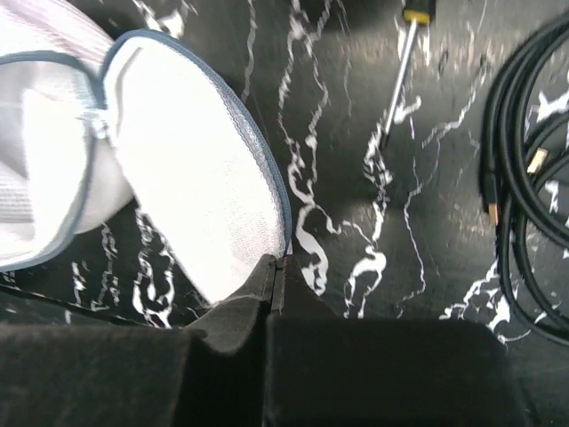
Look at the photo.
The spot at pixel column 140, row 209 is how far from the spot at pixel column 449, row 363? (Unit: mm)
307 mm
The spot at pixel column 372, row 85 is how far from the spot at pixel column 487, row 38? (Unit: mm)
66 mm
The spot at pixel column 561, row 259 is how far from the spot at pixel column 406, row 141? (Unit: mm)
115 mm
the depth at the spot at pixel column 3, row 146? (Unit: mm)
238 mm
